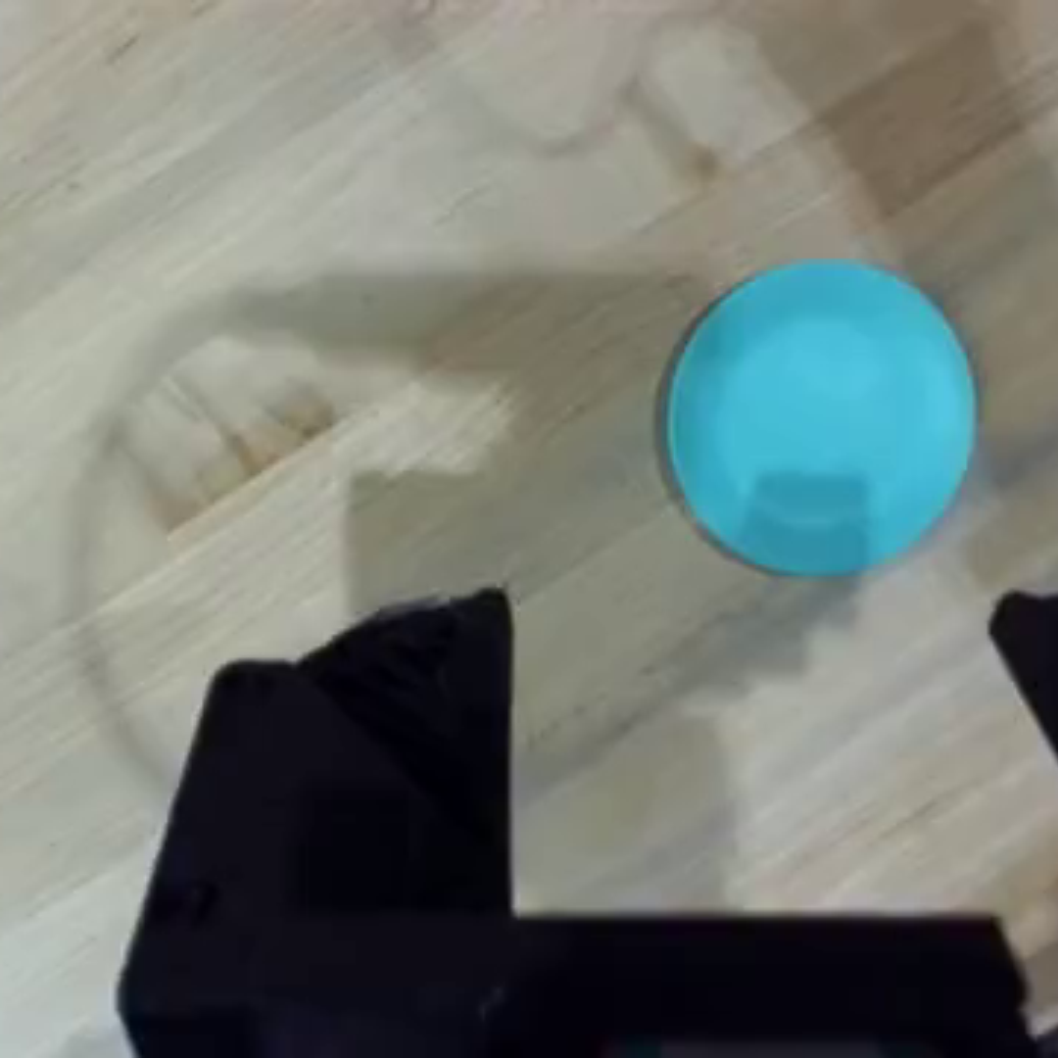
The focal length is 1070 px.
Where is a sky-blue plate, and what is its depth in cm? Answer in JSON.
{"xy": [818, 395], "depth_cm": 39.5}
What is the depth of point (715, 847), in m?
0.416
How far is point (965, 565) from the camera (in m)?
0.411
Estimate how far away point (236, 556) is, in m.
0.389
